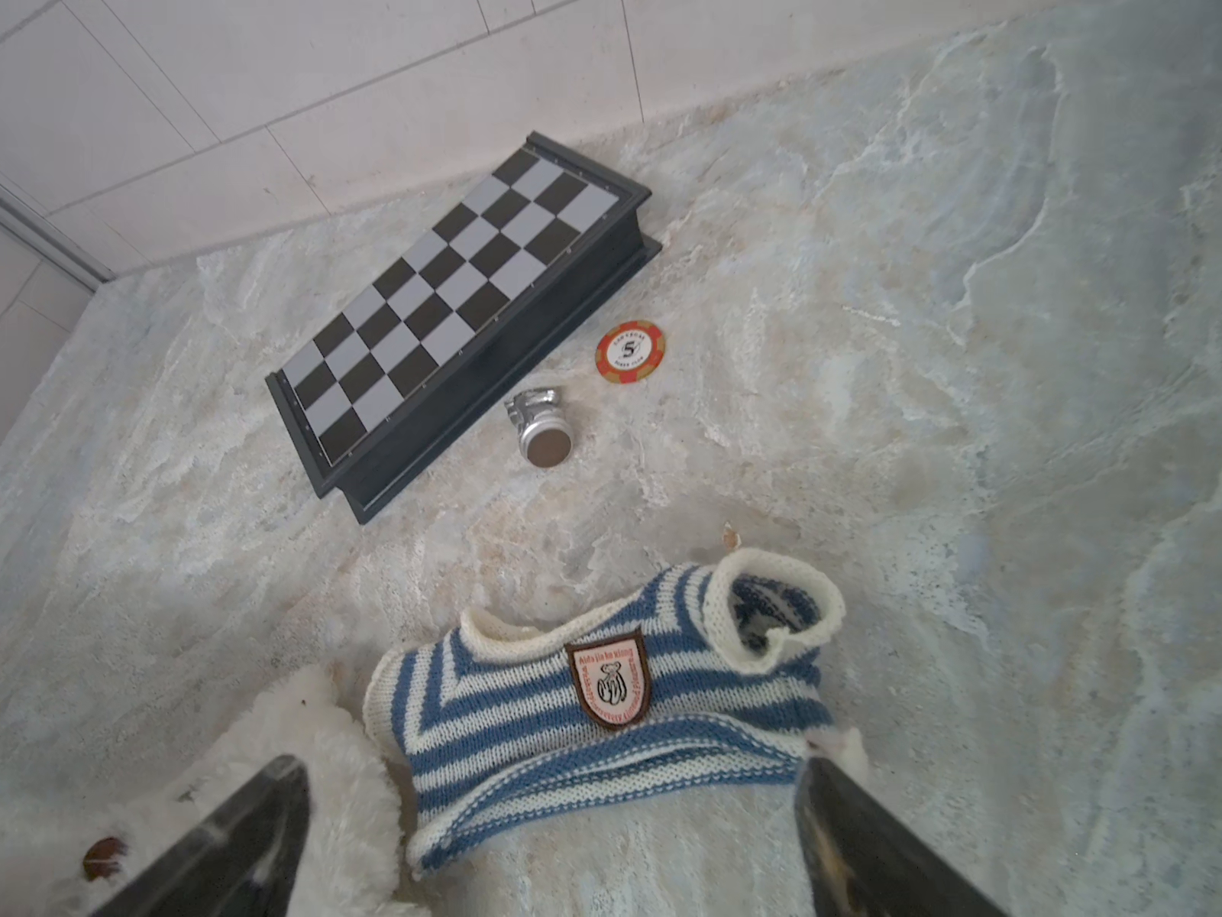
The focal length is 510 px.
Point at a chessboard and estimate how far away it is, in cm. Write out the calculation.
Pixel: (488, 262)
Edge pixels: (299, 451), (616, 175)
Size in the image = √((616 - 299)² + (451 - 175)²) = 420 px
Physical size ≈ 24.7 cm
Distance = focal length × physical size / size in the image = 510 × 24.7 / 420 = 30.0 cm
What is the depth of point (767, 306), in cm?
27.8
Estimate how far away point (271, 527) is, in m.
0.35
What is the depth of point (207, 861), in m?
0.07
